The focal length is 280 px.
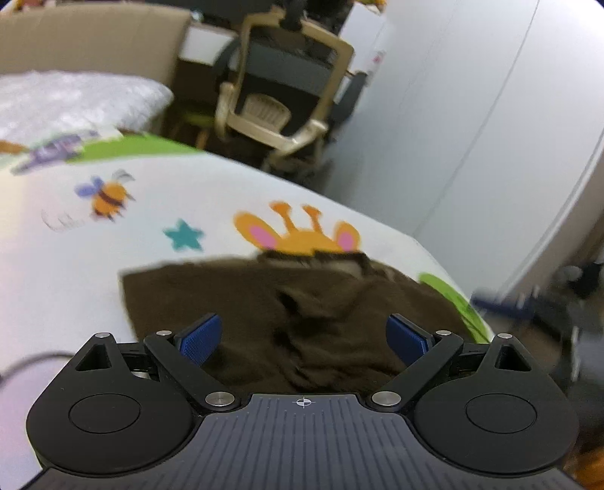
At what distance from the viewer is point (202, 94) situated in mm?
1236

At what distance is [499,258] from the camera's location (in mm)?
649

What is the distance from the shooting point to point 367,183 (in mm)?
1208

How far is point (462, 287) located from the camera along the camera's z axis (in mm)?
752

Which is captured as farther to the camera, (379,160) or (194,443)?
(379,160)

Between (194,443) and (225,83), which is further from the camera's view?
(225,83)

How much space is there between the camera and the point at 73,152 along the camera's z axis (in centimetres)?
27.3

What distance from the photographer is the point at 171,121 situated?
127.5 cm

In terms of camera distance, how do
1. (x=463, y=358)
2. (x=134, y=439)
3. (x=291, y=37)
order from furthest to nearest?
(x=291, y=37), (x=463, y=358), (x=134, y=439)

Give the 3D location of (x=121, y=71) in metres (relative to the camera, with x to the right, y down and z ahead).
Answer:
(-0.722, -0.711, 0.793)

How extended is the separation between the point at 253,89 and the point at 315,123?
0.323 metres

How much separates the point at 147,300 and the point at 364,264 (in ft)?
0.821

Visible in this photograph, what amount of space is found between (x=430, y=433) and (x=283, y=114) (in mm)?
1102

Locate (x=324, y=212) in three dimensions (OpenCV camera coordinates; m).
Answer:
(0.033, -0.053, 0.413)

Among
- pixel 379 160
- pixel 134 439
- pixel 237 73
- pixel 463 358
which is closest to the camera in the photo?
pixel 134 439

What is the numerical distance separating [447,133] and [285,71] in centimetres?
72.8

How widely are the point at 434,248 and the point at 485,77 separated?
62.4cm

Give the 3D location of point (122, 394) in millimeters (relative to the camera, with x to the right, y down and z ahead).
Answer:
(-46, 37, 55)

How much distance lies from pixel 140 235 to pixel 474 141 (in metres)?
0.909

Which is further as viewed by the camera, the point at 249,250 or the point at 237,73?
the point at 237,73

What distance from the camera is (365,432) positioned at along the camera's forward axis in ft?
0.162

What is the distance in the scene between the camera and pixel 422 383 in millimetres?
65

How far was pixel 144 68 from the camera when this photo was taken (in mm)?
831
